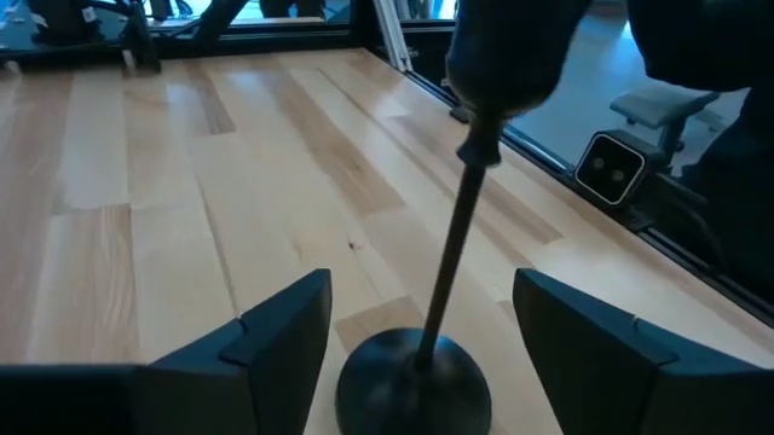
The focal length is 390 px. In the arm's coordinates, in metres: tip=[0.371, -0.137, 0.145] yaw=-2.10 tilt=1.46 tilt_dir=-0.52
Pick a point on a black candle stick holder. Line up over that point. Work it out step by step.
Black candle stick holder: pixel (466, 218)
Where the gripper would land: (426, 289)
Offset right in the image ≈ 0.012 m
Offset up in the image ≈ 0.008 m
Image right, in the arm's axes = (cos(yaw), sin(yaw)) = (cos(-2.10), sin(-2.10)) = (-0.505, -0.863)
Image up, in the arm's axes = (-sin(yaw), cos(yaw)) = (0.863, -0.505)
Move = offset right × image right + offset up × image up = 0.012 × (-0.505, -0.863) + 0.008 × (0.863, -0.505) = (0.001, -0.014) m
Goal = tip + move = (0.371, -0.137) + (0.001, -0.014) = (0.372, -0.151) m
Length of the move = √(0.001² + (-0.014)²) = 0.014 m
Lined up before the move (within 0.02 m)? 0.014 < 0.02, so yes
